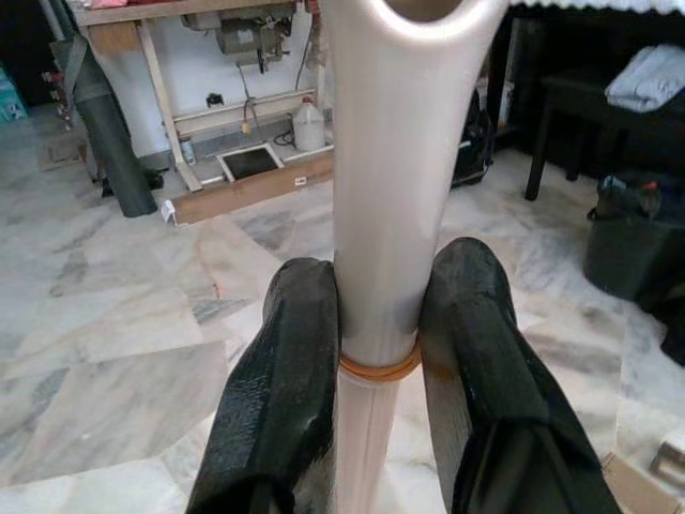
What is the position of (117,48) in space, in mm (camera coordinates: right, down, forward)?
(-665, -607, 1244)

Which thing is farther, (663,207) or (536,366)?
(663,207)

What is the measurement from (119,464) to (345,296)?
0.95 metres

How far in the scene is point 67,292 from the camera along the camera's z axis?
122.3 cm

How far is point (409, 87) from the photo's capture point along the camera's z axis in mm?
60

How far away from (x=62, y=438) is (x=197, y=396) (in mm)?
271

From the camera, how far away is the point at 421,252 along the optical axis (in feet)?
0.26

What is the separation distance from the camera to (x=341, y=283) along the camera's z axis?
3.48 inches

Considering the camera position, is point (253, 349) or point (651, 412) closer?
point (253, 349)

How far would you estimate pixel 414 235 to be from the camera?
0.253ft

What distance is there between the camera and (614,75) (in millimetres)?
1206

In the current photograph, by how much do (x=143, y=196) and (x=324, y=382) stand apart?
163.3 centimetres

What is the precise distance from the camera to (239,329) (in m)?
1.09

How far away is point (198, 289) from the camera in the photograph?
1.21 m

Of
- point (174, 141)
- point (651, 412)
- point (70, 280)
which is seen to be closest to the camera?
point (651, 412)

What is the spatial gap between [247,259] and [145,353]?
40.3 cm

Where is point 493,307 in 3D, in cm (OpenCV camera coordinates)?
(2.7, 0.9, 7.9)

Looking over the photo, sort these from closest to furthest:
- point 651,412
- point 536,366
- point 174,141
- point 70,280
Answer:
point 536,366 → point 651,412 → point 70,280 → point 174,141

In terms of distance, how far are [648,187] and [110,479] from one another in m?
1.35

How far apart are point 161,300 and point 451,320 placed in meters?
1.23

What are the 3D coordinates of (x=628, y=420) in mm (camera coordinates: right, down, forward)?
(560, 322, 851)

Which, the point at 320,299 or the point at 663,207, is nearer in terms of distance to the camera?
the point at 320,299

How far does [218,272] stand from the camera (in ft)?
4.16
